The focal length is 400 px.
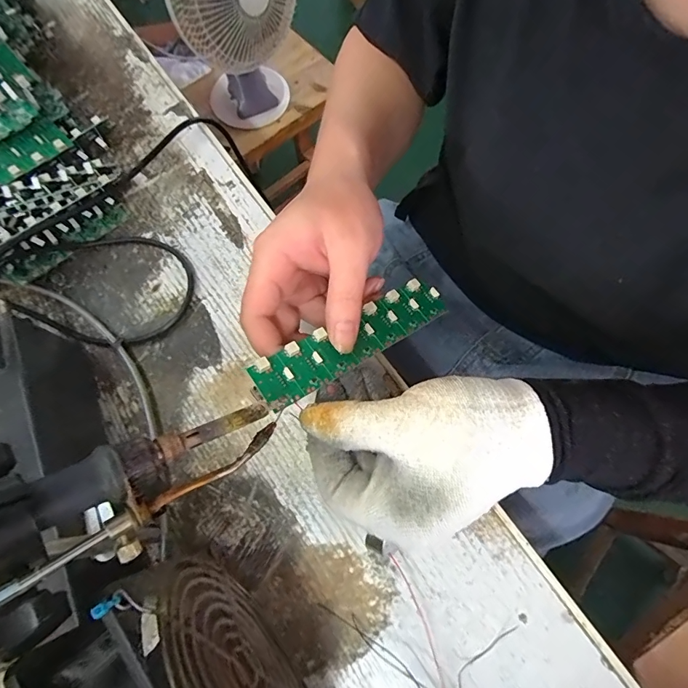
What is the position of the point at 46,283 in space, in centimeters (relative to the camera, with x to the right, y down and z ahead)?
(-23.8, -4.9, 32.4)

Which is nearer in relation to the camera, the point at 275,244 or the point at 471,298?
the point at 275,244

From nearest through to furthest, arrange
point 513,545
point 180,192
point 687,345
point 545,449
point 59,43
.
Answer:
point 545,449, point 513,545, point 687,345, point 180,192, point 59,43

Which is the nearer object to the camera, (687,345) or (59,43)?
(687,345)

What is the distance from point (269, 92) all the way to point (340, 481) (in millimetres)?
784

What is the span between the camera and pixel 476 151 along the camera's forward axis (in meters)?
0.319

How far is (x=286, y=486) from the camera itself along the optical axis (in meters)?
0.269

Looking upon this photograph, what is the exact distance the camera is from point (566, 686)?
223 millimetres

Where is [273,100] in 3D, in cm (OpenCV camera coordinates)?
(-13.2, -45.9, 76.1)

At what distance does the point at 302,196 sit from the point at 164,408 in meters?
0.177

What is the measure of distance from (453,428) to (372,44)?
336 mm

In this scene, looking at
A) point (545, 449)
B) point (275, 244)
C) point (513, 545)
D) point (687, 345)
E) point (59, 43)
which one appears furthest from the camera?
point (59, 43)

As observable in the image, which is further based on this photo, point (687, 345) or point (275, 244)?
point (687, 345)

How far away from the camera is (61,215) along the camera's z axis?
302 mm

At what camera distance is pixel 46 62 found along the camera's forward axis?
391mm

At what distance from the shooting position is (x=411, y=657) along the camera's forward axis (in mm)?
235

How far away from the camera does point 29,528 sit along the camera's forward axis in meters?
0.134

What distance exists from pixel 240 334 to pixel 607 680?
1.001 feet

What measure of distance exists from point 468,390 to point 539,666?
0.170 meters

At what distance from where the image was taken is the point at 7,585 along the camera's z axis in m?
0.133

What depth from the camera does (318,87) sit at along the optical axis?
79.2cm

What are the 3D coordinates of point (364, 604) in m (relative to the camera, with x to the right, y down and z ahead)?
(0.013, 0.158, 0.245)

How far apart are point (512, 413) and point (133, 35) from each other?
49.4cm
